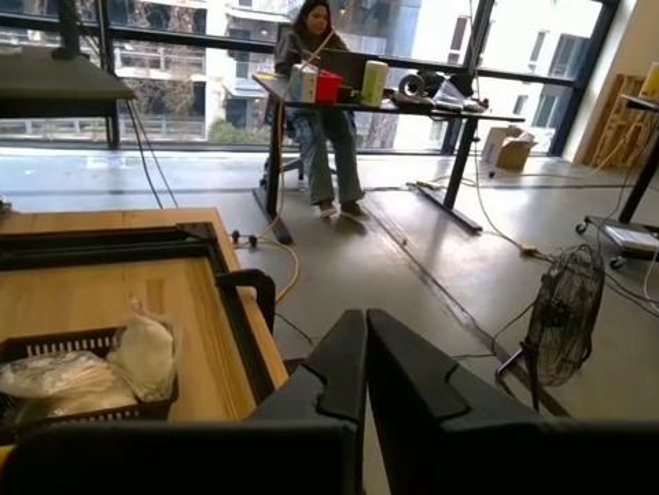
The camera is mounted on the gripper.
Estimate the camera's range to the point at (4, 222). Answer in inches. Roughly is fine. 27 in
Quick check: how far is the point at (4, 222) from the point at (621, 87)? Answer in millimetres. 5685 mm
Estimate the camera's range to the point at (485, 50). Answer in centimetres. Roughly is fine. 429 cm
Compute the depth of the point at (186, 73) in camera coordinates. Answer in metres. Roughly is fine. 3.34 m
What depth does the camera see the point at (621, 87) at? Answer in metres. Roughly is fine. 4.72 m
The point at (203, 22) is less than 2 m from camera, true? No
